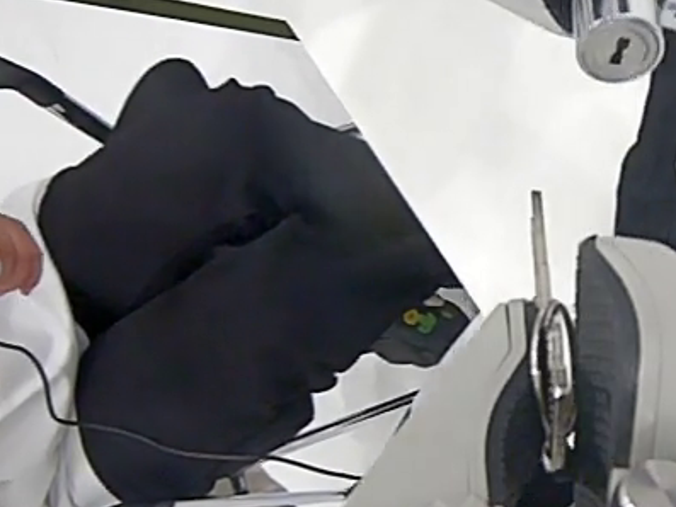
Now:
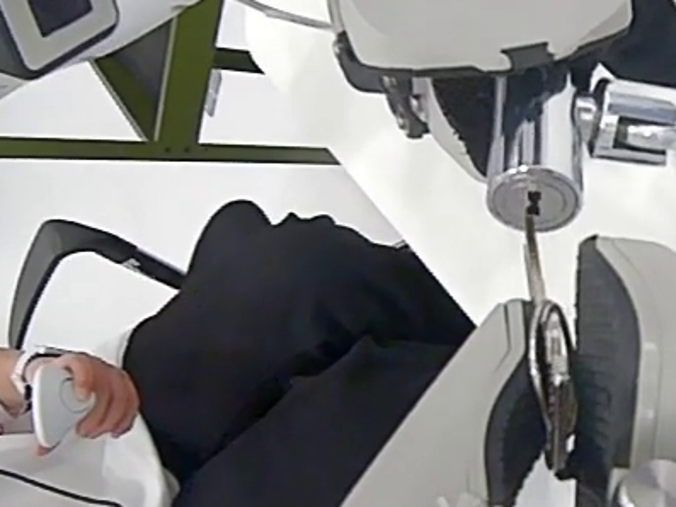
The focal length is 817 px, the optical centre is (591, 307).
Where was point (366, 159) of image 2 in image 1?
[323, 36]
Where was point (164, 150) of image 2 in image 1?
out of view
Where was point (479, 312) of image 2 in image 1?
[415, 195]
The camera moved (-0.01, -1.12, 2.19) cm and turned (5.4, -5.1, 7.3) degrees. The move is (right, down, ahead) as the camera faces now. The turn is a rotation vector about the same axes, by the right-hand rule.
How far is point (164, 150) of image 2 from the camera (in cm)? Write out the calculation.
In image 1: out of view, so can't triangulate
Estimated depth ≈ 97.3 cm
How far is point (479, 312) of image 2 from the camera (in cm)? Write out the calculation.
In image 1: (415, 195)
Lens distortion: small
With the camera's turn undone = (415, 195) rotated by (-5.4, 5.1, -7.3) degrees = (483, 292)
Shift in y = 292 − 312 = -20 px
Pixels from centre = 292 − 307 = -15 px
Depth = (focal length × move down − pixels from centre × move ahead) / shift = (817 × (-1.12) − (-15) × 2.19) / (-20) = (-915.04 − (-32.85)) / (-20) = -882.19 / (-20) = 44.1 cm
